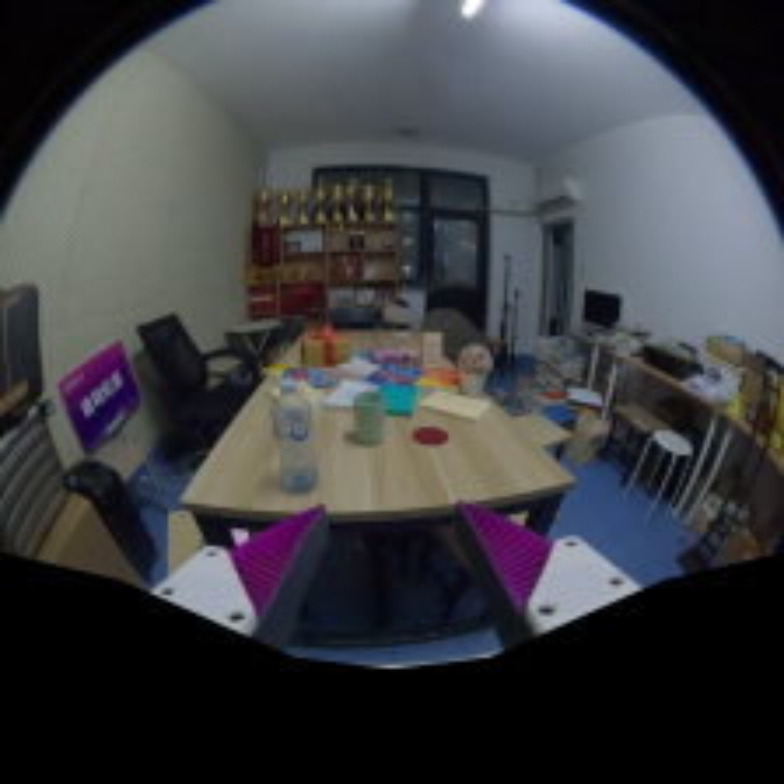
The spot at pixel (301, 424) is 14cm above the tabletop.
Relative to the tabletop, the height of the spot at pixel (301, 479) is 3cm.
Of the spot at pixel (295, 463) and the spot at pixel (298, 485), the spot at pixel (298, 485) is lower.
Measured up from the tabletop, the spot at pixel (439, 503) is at 0cm.
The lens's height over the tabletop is 38cm.
